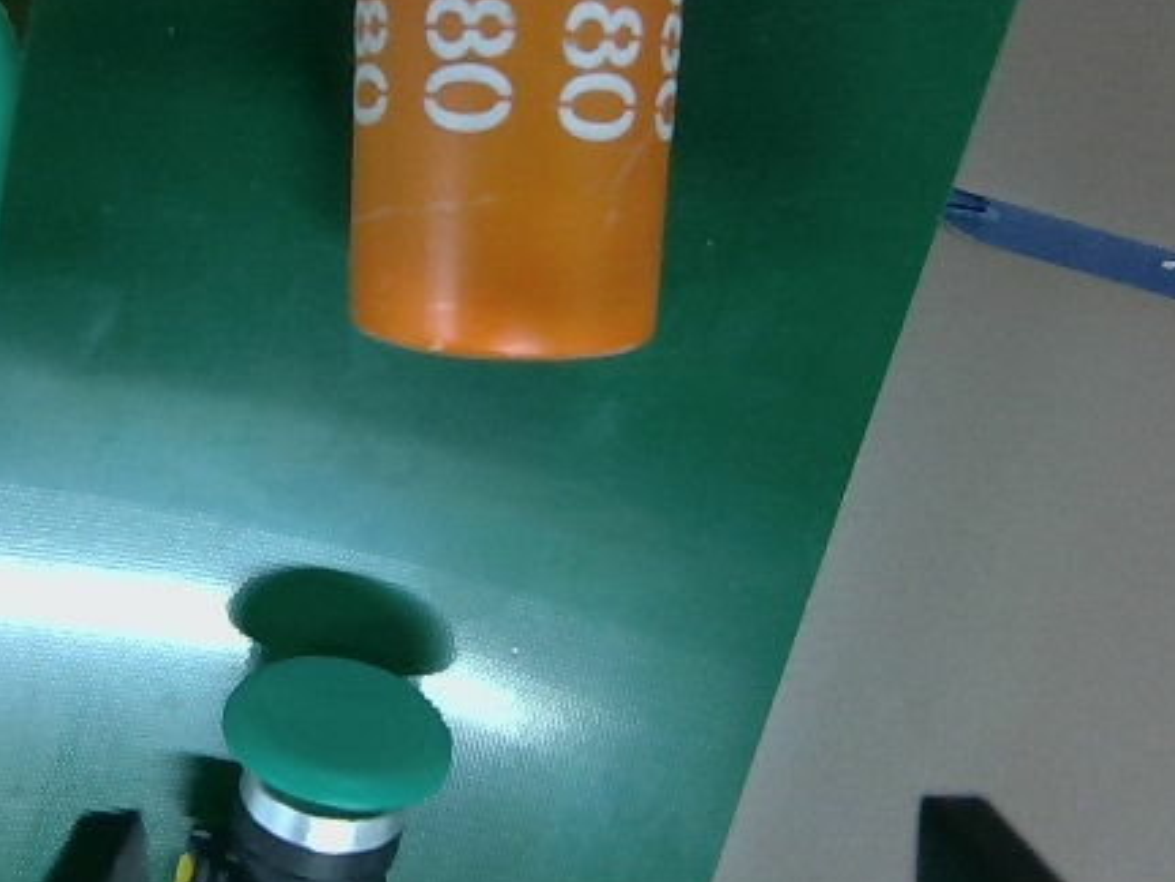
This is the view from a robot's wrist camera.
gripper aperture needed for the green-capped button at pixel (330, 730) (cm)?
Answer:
I'd put it at 2.4 centimeters.
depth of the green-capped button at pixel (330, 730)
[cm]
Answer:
I'd say 20.4 centimeters.
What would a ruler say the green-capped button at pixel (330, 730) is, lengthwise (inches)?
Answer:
around 1.4 inches
